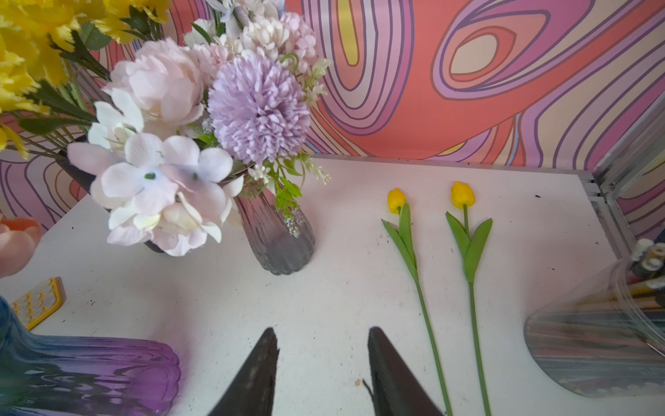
Between the spot at column 54, row 120 and the desk @ column 324, row 233, how far is it? (in millimetres) Roughly is fine. Tell me briefly.
=> Roughly 347 mm.
Does the spot at column 309, row 314 or the desk @ column 324, row 233 sit farther from the camera? Tell me briefly.
=> the desk @ column 324, row 233
Is the spot at column 489, row 204 farther from the camera than the spot at column 150, row 351?
=> yes
What's the range from the camera to the spot at column 444, row 206? (in millimetres) Roughly is fine. Tell me briefly.
=> Roughly 423 mm.
Compute the norm of the vector from the spot at column 444, row 206 to the spot at column 489, row 204. (in millimetres) Roughly is fine. Answer in a sentence.
=> It's about 73 mm.
